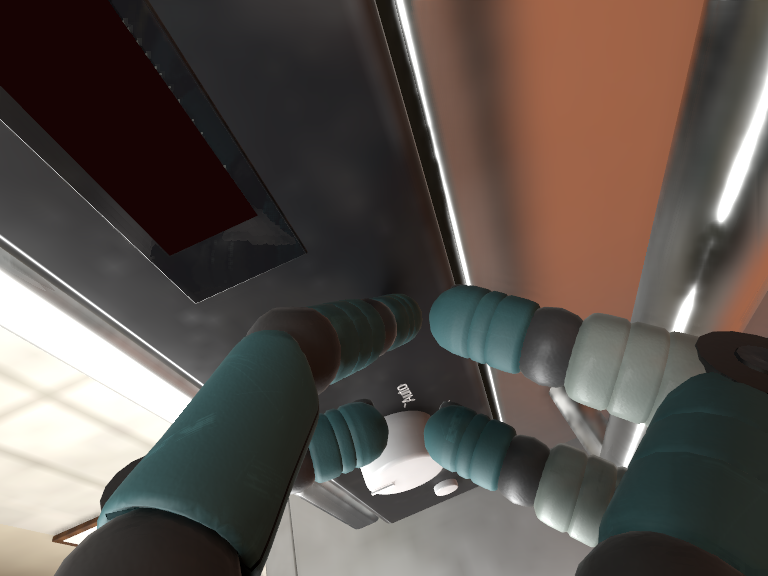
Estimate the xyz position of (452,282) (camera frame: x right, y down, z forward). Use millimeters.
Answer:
(24, -2, 141)

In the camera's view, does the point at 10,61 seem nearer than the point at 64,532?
Yes

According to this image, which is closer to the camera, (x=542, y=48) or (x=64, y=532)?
(x=542, y=48)

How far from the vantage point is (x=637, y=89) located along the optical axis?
0.11 m

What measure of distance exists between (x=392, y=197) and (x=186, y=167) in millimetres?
49

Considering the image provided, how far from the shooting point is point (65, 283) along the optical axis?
99 millimetres

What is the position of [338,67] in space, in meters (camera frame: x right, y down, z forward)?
(-0.009, -0.045, 0.084)

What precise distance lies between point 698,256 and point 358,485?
0.21m

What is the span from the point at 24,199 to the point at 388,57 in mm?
81

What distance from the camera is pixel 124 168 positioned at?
8.5 cm

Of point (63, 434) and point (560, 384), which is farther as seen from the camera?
point (63, 434)

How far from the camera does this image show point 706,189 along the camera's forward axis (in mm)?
65

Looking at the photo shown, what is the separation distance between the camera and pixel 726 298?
7.9 centimetres

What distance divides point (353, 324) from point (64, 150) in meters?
0.07

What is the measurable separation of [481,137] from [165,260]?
0.09 metres

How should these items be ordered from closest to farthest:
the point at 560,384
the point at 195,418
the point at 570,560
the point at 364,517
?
1. the point at 195,418
2. the point at 560,384
3. the point at 364,517
4. the point at 570,560

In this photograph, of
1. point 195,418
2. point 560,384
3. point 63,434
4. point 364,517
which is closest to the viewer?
point 195,418

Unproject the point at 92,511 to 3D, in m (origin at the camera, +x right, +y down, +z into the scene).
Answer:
(-0.881, 0.675, 1.240)

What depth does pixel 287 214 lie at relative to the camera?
103 millimetres

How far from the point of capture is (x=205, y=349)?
0.417 feet

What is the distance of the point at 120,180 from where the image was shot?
0.282 feet

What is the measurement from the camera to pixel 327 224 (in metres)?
0.11

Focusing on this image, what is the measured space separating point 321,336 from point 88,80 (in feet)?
0.20
